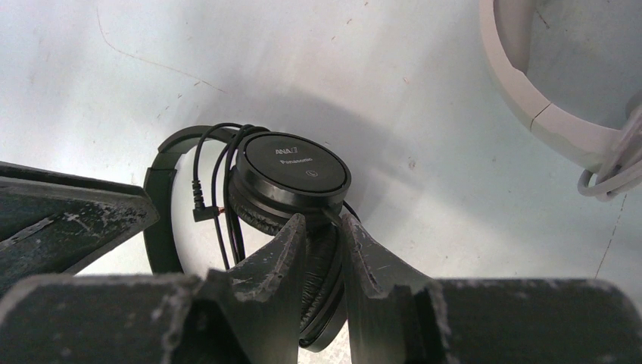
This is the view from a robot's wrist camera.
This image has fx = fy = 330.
Seen by the camera, which item is not farther left, the white headphones seen at (x=603, y=148) or the small black headphones seen at (x=288, y=176)? the white headphones
If a box is put right beside the white headphones seen at (x=603, y=148) on its left-hand side in the picture, is it horizontally closer to the small black headphones seen at (x=288, y=176) than the white headphones seen at (x=603, y=148) is? yes
